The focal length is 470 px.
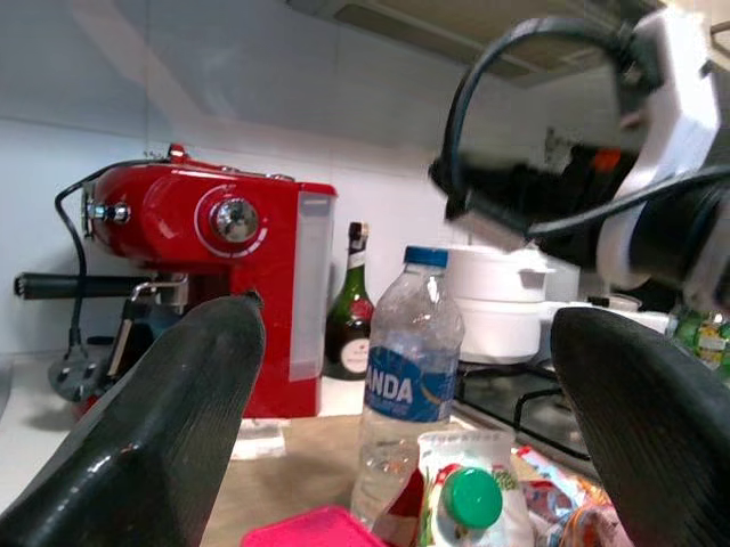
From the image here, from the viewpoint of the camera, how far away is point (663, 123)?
0.183m

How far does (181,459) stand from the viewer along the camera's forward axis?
0.201ft

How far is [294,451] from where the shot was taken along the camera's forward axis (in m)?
0.436

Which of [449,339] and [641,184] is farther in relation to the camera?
[449,339]

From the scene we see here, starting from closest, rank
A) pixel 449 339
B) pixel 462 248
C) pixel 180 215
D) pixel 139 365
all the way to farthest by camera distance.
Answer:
pixel 139 365
pixel 449 339
pixel 180 215
pixel 462 248

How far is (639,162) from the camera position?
191 mm

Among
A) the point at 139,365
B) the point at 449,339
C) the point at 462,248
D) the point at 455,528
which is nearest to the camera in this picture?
the point at 139,365

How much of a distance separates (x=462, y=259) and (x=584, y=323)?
582mm

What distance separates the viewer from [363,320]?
2.200 feet

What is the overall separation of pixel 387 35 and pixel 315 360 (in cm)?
54.5

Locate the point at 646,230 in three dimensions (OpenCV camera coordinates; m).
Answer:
(0.115, -0.018, 0.194)

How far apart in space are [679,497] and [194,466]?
2.63 inches

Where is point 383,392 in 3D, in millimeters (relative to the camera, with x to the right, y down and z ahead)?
(7, 77, 297)

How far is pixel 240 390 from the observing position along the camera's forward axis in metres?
0.082

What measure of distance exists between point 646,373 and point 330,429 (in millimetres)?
460

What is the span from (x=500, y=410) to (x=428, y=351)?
31.3cm

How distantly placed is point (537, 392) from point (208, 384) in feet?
1.851

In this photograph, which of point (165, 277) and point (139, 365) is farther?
point (165, 277)

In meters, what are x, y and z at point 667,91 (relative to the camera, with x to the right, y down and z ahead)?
(0.115, -0.071, 0.181)

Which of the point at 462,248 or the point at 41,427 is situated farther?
the point at 462,248

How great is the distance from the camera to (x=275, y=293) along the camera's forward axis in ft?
1.605

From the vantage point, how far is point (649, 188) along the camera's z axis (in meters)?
0.185

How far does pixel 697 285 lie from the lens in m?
0.189
